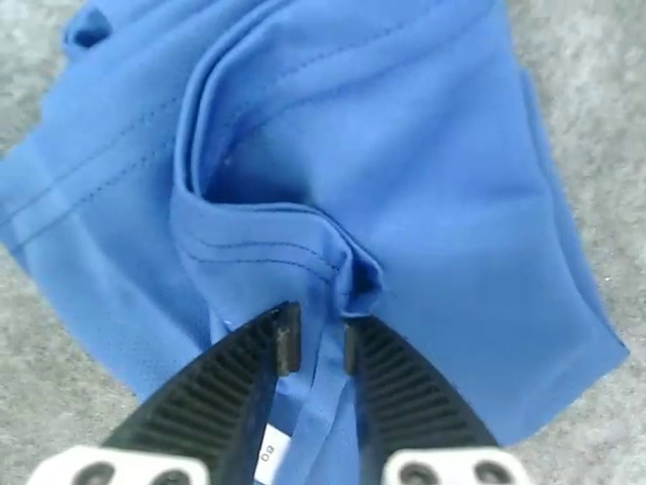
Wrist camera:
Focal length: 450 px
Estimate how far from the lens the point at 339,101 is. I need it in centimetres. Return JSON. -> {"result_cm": 11}
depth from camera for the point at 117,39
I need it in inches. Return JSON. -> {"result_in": 4}
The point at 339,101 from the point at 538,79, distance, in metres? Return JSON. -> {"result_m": 0.05}
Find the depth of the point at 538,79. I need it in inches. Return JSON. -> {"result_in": 5}
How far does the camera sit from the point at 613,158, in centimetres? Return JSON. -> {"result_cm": 13}
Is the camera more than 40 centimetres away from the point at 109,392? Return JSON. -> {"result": false}
